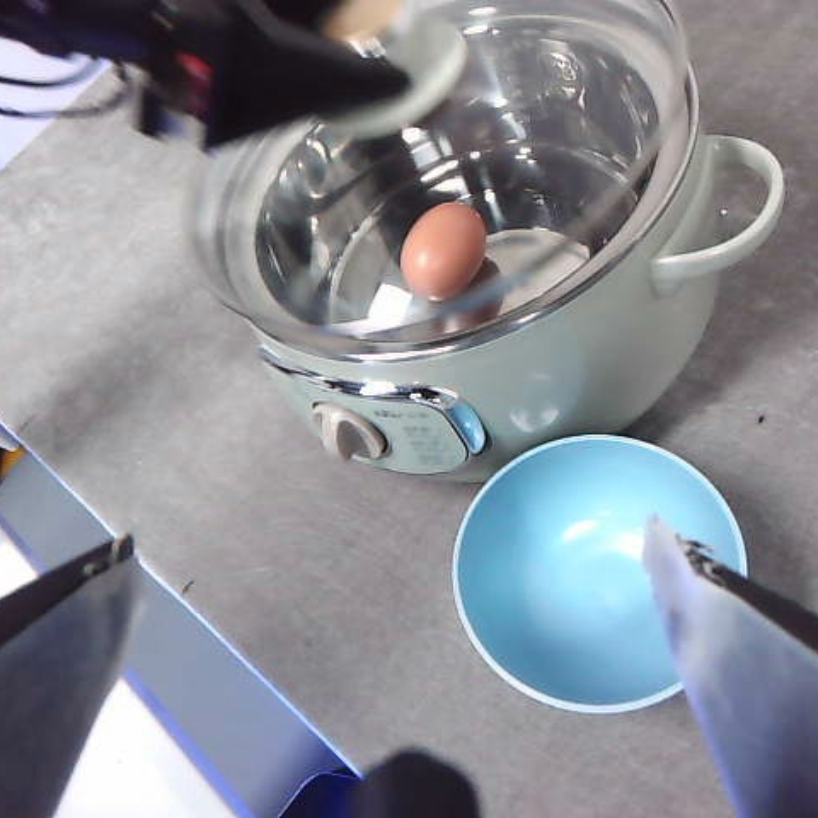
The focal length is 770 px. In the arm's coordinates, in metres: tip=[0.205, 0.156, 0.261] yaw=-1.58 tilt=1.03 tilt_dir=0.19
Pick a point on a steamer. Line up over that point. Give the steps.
Steamer: at (609, 365)
Spot straight below the gripper: (573, 803)
Error right in the picture ≈ 0.047 m
Error up in the picture ≈ 0.157 m
Picture right, in the arm's axes = (cos(yaw), sin(yaw)) = (cos(-1.58), sin(-1.58)) = (-0.009, -1.000)
Picture up, in the arm's axes = (-sin(yaw), cos(yaw)) = (1.000, -0.009)
Move = error right × picture right + error up × picture up = 0.047 × (-0.009, -1.000) + 0.157 × (1.000, -0.009) = (0.157, -0.048) m
Target = tip + move = (0.205, 0.156) + (0.157, -0.048) = (0.362, 0.108) m
Distance to move = √(0.157² + (-0.048)²) = 0.164 m
Already lined up (within 0.02 m)? 0.164 ≥ 0.02, so no
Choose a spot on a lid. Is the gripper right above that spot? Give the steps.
Lid: at (558, 154)
Spot straight below the gripper: (573, 803)
Error right in the picture ≈ 0.041 m
Error up in the picture ≈ 0.319 m
Picture right, in the arm's axes = (cos(yaw), sin(yaw)) = (cos(-1.58), sin(-1.58)) = (-0.009, -1.000)
Picture up, in the arm's axes = (-sin(yaw), cos(yaw)) = (1.000, -0.009)
Move = error right × picture right + error up × picture up = 0.041 × (-0.009, -1.000) + 0.319 × (1.000, -0.009) = (0.319, -0.044) m
Target = tip + move = (0.205, 0.156) + (0.319, -0.044) = (0.524, 0.112) m
Distance to move = √(0.319² + (-0.044)²) = 0.322 m
Lined up (within 0.02 m)? 0.322 ≥ 0.02, so no
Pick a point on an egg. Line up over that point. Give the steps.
Egg: at (442, 251)
Spot straight below the gripper: (573, 803)
Error right in the picture ≈ -0.025 m
Error up in the picture ≈ 0.245 m
Picture right, in the arm's axes = (cos(yaw), sin(yaw)) = (cos(-1.58), sin(-1.58)) = (-0.009, -1.000)
Picture up, in the arm's axes = (-sin(yaw), cos(yaw)) = (1.000, -0.009)
Move = error right × picture right + error up × picture up = -0.025 × (-0.009, -1.000) + 0.245 × (1.000, -0.009) = (0.245, 0.023) m
Target = tip + move = (0.205, 0.156) + (0.245, 0.023) = (0.450, 0.179) m
Distance to move = √(0.245² + 0.023²) = 0.246 m
Already lined up (within 0.02 m)? 0.246 ≥ 0.02, so no
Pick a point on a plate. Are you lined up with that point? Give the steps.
Plate: at (566, 588)
Spot straight below the gripper: (573, 803)
Error right in the picture ≈ 0.010 m
Error up in the picture ≈ 0.090 m
Picture right, in the arm's axes = (cos(yaw), sin(yaw)) = (cos(-1.58), sin(-1.58)) = (-0.009, -1.000)
Picture up, in the arm's axes = (-sin(yaw), cos(yaw)) = (1.000, -0.009)
Move = error right × picture right + error up × picture up = 0.010 × (-0.009, -1.000) + 0.090 × (1.000, -0.009) = (0.090, -0.011) m
Target = tip + move = (0.205, 0.156) + (0.090, -0.011) = (0.295, 0.145) m
Distance to move = √(0.090² + (-0.011)²) = 0.091 m
Lined up (within 0.02 m)? 0.091 ≥ 0.02, so no
